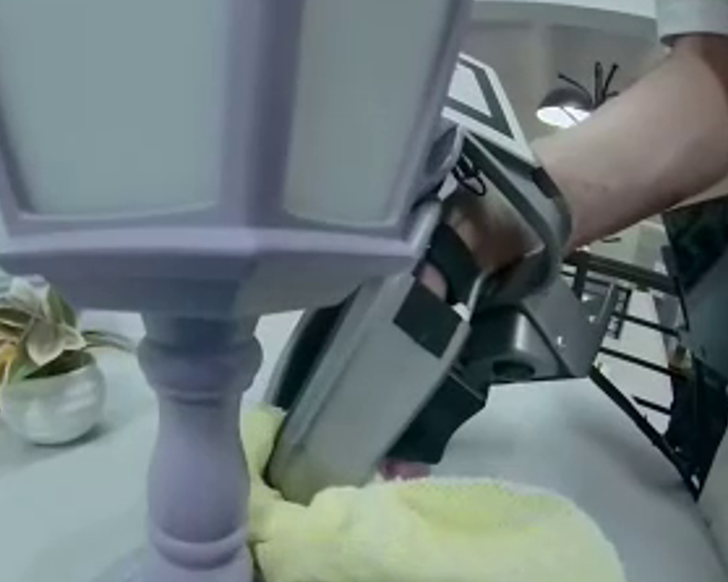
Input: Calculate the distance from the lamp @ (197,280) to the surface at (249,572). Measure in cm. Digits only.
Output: 8.1
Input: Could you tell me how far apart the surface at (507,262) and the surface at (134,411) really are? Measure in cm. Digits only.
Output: 21.7
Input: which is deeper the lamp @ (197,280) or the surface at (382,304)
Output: surface at (382,304)
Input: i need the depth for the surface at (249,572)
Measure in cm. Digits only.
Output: 7.6
